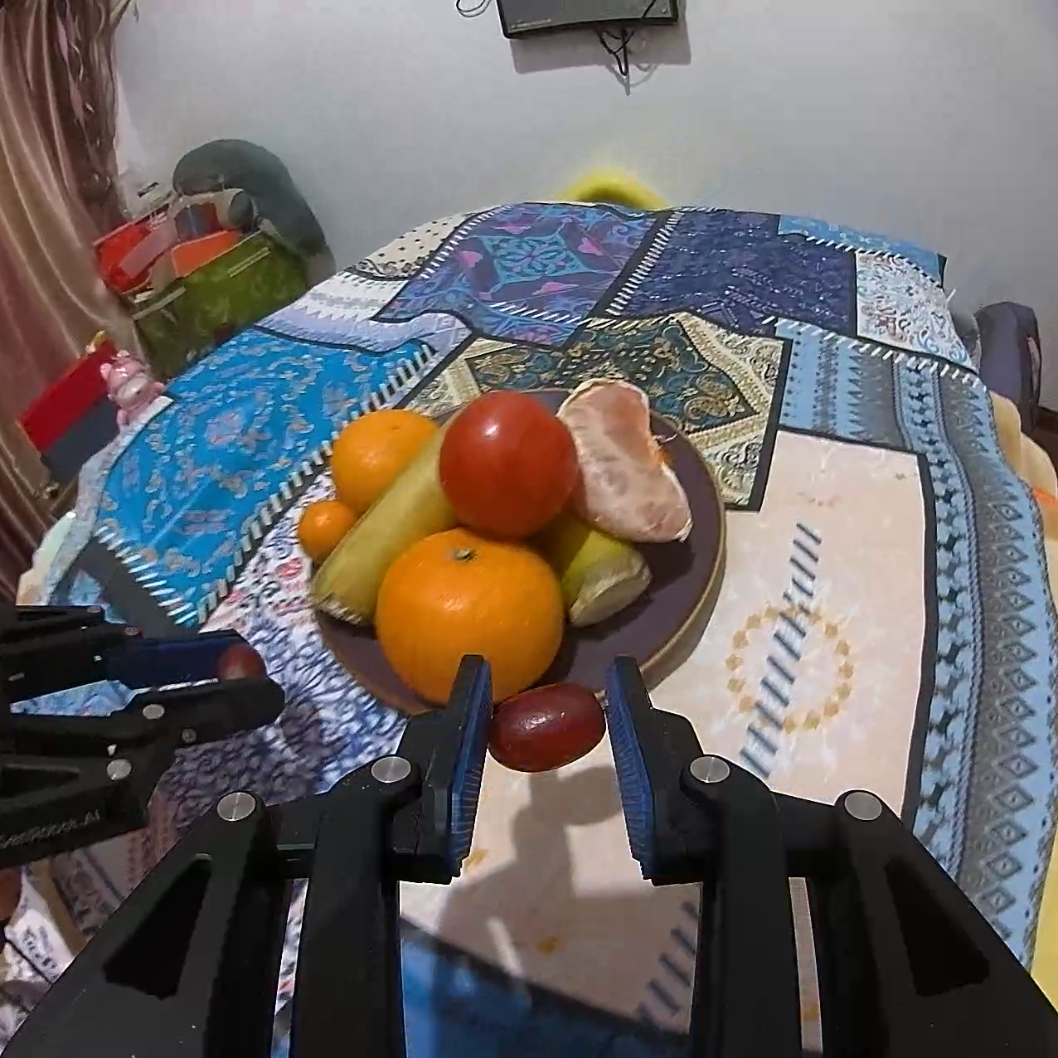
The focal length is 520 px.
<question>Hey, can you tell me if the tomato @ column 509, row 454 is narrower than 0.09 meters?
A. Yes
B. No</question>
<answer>A</answer>
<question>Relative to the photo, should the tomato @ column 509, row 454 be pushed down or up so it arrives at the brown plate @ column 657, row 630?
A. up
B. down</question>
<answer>B</answer>
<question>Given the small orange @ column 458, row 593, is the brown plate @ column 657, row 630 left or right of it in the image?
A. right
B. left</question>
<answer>A</answer>
